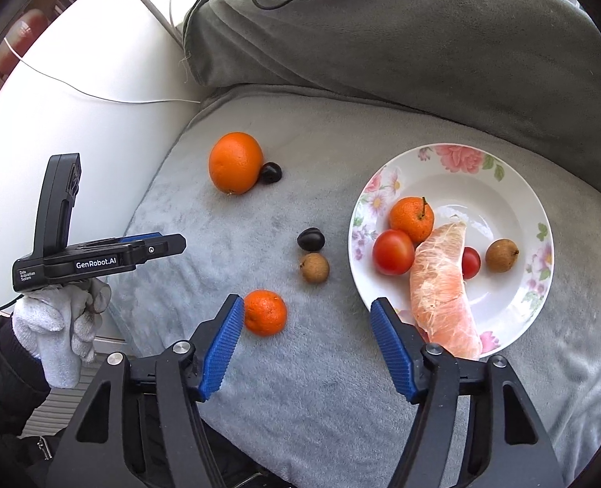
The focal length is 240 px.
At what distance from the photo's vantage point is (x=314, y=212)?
0.237 m

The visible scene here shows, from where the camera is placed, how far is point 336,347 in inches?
7.24

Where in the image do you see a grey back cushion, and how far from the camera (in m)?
[382, 50], 0.170 m

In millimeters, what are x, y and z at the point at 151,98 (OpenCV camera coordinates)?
(-274, -263, 318)

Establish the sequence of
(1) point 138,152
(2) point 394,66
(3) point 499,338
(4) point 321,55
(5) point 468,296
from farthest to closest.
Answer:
(1) point 138,152, (4) point 321,55, (2) point 394,66, (5) point 468,296, (3) point 499,338

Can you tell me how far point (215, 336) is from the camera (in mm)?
84

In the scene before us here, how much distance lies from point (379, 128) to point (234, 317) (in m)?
0.247

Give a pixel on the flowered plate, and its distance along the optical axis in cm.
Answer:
[453, 155], 17.5 cm

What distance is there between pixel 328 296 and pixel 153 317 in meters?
0.235

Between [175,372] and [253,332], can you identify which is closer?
[175,372]

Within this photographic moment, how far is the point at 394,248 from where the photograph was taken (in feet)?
0.513

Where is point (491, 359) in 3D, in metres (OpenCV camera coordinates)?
(0.070, 0.043, 0.061)

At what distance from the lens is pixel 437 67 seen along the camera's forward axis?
0.510 ft

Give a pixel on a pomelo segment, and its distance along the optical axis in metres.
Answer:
(441, 289), 0.135 metres

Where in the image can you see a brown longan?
(315, 267)

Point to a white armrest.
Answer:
(87,119)

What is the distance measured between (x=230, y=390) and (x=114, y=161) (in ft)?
1.311

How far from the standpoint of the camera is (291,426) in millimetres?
169

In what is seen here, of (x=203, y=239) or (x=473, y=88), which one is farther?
(x=203, y=239)

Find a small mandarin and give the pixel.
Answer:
(266, 312)

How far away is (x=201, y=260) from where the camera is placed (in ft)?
0.879

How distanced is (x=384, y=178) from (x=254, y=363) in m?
0.202

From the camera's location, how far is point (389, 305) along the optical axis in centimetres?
10.6
